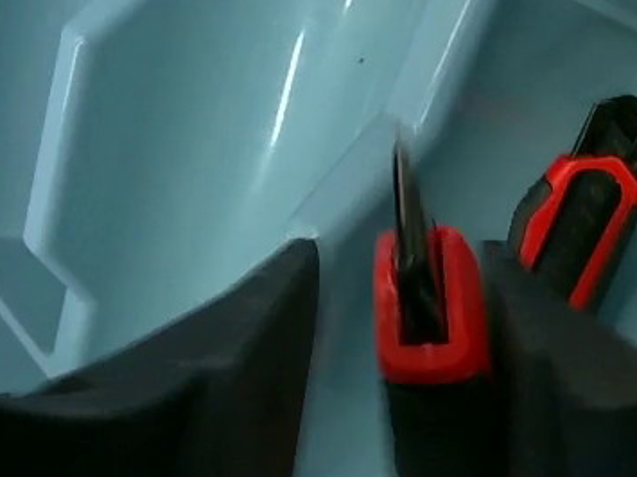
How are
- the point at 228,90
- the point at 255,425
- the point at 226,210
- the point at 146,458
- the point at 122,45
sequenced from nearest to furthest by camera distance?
the point at 146,458, the point at 255,425, the point at 122,45, the point at 228,90, the point at 226,210

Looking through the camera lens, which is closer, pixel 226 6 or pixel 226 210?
pixel 226 6

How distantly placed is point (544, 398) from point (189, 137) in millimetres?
233

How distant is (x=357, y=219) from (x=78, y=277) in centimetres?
16.0

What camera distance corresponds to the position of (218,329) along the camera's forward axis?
9.9 centimetres

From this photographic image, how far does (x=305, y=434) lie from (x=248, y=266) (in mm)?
93

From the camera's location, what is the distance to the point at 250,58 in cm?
26.6

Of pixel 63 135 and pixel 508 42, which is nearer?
pixel 508 42

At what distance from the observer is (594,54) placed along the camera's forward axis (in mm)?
175

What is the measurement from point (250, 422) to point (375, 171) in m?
0.098

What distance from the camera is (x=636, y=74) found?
17.4 cm

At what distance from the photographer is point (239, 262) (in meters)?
0.305

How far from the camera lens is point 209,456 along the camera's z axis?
0.078 meters

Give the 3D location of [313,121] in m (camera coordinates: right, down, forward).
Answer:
(-0.002, -0.045, 0.267)

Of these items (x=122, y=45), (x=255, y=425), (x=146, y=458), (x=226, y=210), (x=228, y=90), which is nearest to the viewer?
(x=146, y=458)

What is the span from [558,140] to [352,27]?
0.308ft

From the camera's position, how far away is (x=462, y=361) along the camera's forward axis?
11.2cm

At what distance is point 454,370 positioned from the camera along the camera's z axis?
112mm

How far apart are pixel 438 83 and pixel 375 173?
28 mm

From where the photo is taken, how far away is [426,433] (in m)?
0.117

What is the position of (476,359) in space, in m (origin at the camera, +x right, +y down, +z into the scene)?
(0.026, 0.020, 0.114)

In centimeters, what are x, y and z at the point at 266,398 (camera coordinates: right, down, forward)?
(-0.7, 2.2, 10.3)

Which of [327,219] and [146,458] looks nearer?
[146,458]
